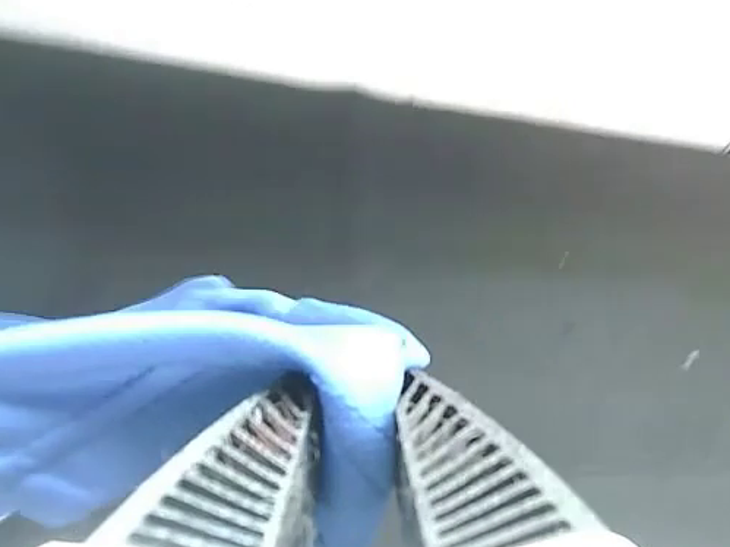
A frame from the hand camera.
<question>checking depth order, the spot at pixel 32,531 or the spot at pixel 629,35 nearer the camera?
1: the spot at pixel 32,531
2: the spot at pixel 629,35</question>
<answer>1: the spot at pixel 32,531</answer>
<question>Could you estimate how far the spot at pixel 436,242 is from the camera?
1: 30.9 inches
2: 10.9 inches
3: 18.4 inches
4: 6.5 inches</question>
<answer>3: 18.4 inches</answer>
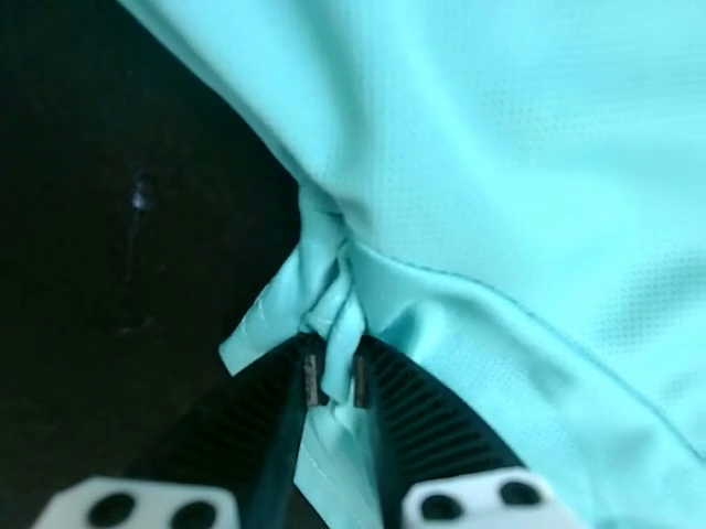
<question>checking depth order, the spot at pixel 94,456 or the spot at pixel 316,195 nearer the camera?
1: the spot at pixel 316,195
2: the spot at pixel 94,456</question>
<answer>1: the spot at pixel 316,195</answer>
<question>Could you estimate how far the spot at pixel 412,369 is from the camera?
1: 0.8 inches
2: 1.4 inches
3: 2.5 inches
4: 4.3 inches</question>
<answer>4: 4.3 inches</answer>
